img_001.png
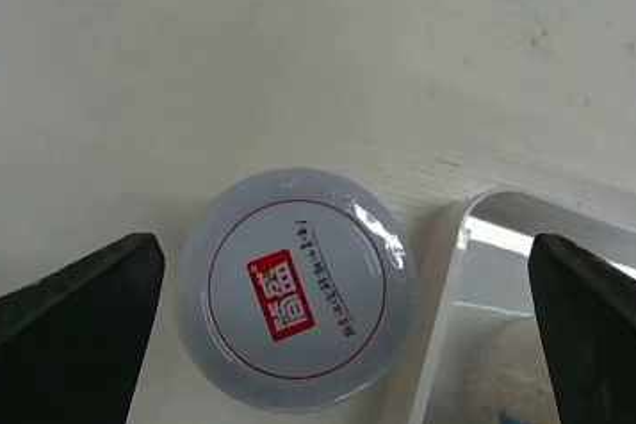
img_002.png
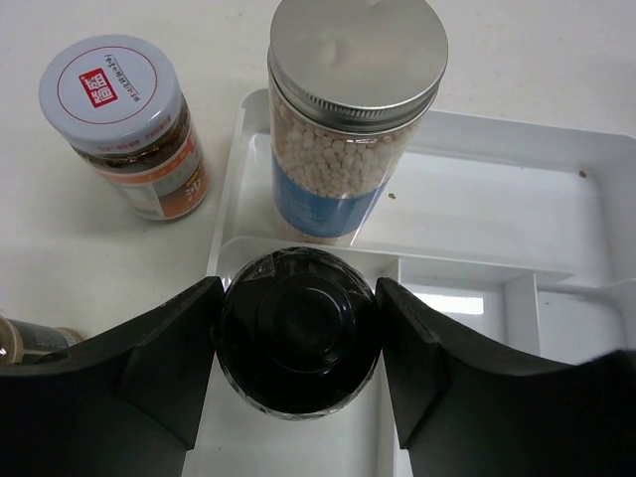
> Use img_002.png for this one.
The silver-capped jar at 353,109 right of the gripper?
yes
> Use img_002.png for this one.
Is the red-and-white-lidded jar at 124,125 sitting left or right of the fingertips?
left
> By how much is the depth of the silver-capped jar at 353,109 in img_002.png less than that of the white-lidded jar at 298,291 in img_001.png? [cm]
5.7 centimetres
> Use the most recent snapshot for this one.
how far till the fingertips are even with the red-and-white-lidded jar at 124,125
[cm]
6.7 centimetres
